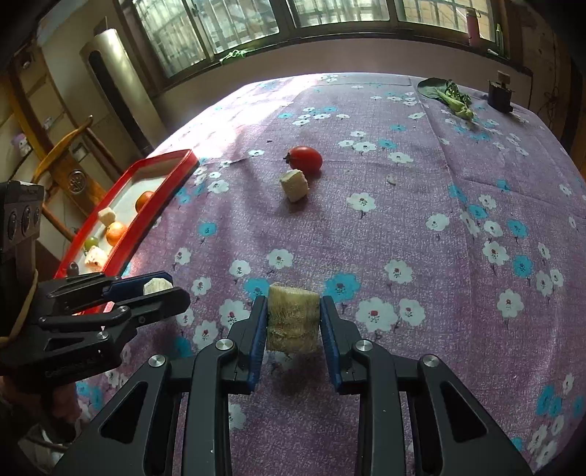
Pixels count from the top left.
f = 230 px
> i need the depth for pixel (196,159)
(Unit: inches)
11.9 in.
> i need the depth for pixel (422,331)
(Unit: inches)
4.5 in.
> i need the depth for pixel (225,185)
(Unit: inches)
9.9 in.
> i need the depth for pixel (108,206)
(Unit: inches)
12.9 in.
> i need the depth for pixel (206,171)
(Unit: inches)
11.5 in.
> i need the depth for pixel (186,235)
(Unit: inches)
8.6 in.
